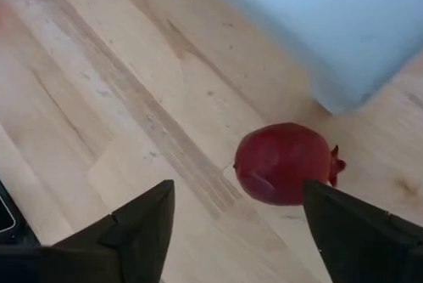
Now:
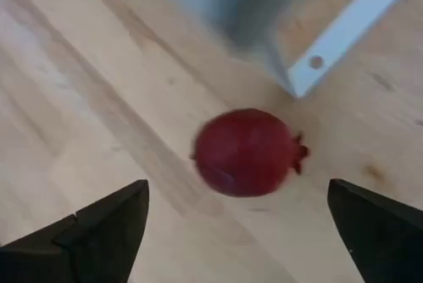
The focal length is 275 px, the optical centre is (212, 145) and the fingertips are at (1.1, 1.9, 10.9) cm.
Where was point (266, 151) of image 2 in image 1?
[306, 164]
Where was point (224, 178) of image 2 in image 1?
[265, 186]
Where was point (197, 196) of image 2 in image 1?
[231, 202]
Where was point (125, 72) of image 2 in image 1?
[165, 82]
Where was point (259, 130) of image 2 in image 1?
[299, 142]
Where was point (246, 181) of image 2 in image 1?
[284, 190]
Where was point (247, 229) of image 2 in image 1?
[278, 236]
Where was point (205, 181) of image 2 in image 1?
[243, 188]
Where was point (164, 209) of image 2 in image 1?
[199, 212]
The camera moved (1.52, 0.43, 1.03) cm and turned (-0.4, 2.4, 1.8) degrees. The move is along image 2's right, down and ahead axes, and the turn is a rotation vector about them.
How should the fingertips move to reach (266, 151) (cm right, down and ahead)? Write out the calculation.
Same point in image 1: (306, 164)
Lens distortion: small
Corrected for the turn = (306, 164) rotated by (0.4, -2.4, -1.8) degrees = (294, 159)
Disparity in x = 294 - 266 = 28 px
Pixels from centre = 294 - 212 = 82 px
Depth = (focal length * move right - pixels from centre * move ahead) / disparity = (275 * 1.52 - 82 * 1.03) / 28 = (418 - 84.46) / 28 = 333.54 / 28 = 11.9 cm
Right of the camera = (x - centre x) * depth / focal length = (266 - 212) * 11.9 / 275 = 2.3 cm
Down from the camera = (y - centre y) * depth / focal length = (151 - 145) * 11.9 / 275 = 0.3 cm
Offset = (right, down, depth) - fingertips = (2.3, 0.3, 11.9) - (1.1, 1.9, 10.9) = (1.2, -1.6, 1.0) cm
Between the fingers? maybe
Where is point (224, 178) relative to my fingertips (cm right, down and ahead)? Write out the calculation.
Same point in image 1: (265, 186)
Lens distortion: small
Corrected for the turn = (265, 186) rotated by (0.4, -2.4, -1.8) degrees = (254, 182)
Disparity in x = 254 - 224 = 30 px
Pixels from centre = 254 - 212 = 42 px
Depth = (focal length * move right - pixels from centre * move ahead) / disparity = (275 * 1.52 - 42 * 1.03) / 30 = (418 - 43.26) / 30 = 374.74 / 30 = 12.5 cm
Right of the camera = (x - centre x) * depth / focal length = (224 - 212) * 12.5 / 275 = 0.5 cm
Down from the camera = (y - centre y) * depth / focal length = (178 - 145) * 12.5 / 275 = 1.5 cm
Offset = (right, down, depth) - fingertips = (0.5, 1.5, 12.5) - (1.1, 1.9, 10.9) = (-0.6, -0.4, 1.6) cm
Between the fingers? no
